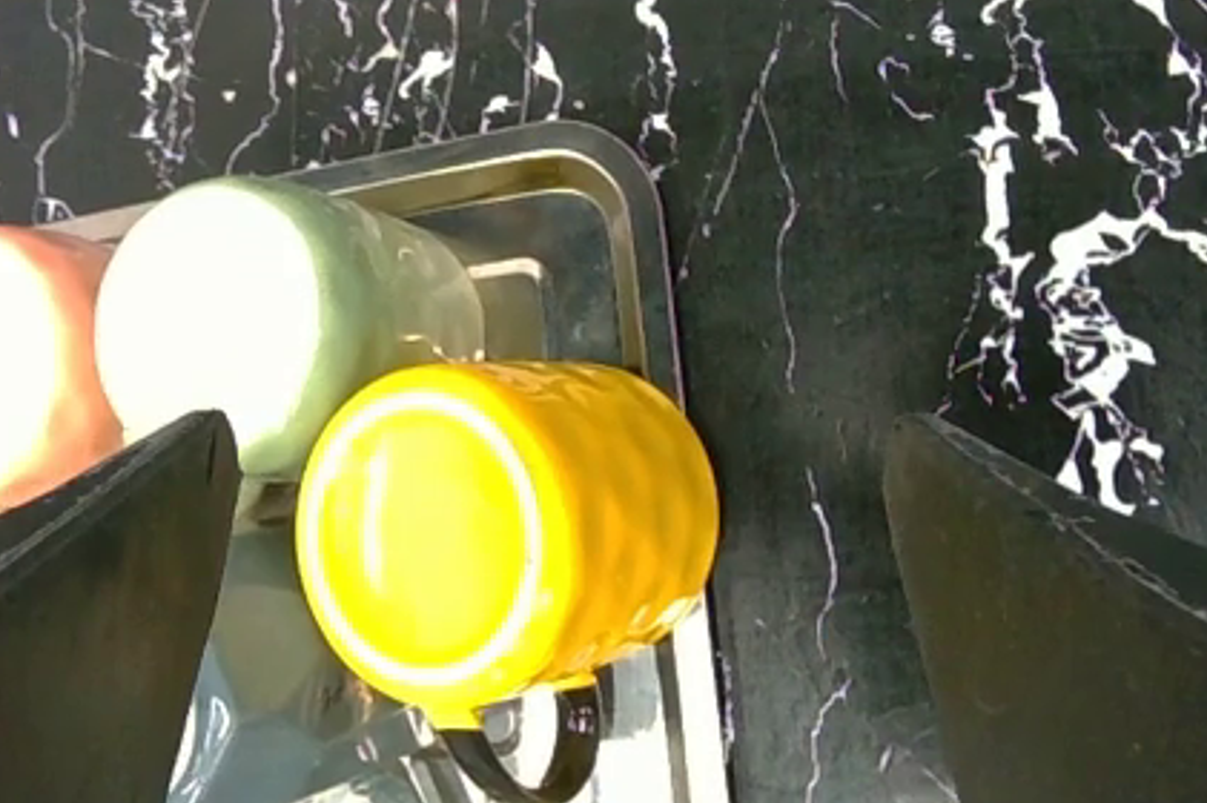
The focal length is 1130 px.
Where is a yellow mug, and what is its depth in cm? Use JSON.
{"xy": [506, 520], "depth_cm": 25.6}
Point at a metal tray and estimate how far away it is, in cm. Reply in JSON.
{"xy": [549, 207], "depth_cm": 36.3}
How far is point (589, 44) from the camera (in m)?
0.368
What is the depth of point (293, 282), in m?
0.287
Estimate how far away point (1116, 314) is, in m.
0.306
